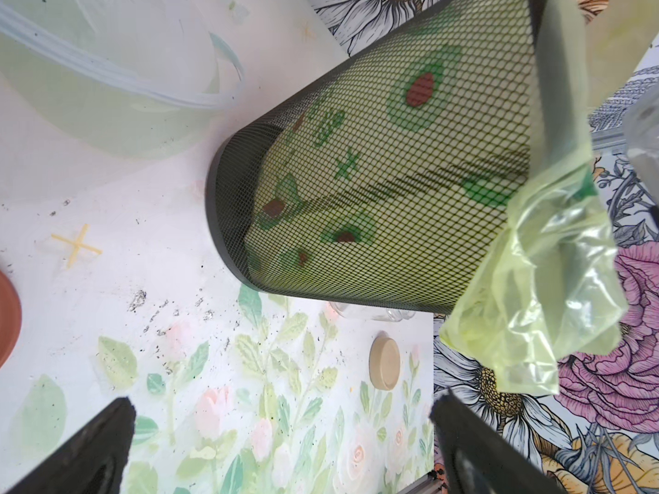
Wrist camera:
How far away from the viewer does the spot at pixel (390, 304) sit (inches)? Answer in a sentence.
=> The spot at pixel (390, 304) sits 10.2 inches from the camera.
How much distance separates the camera from the spot at pixel (608, 77) (inches)? Answer in a sentence.
=> The camera's distance to the spot at pixel (608, 77) comes out to 11.0 inches.
From where this photo was taken, how far away is the spot at pixel (635, 285) (inches)? Answer in a sentence.
=> From where the picture was taken, the spot at pixel (635, 285) is about 27.6 inches away.
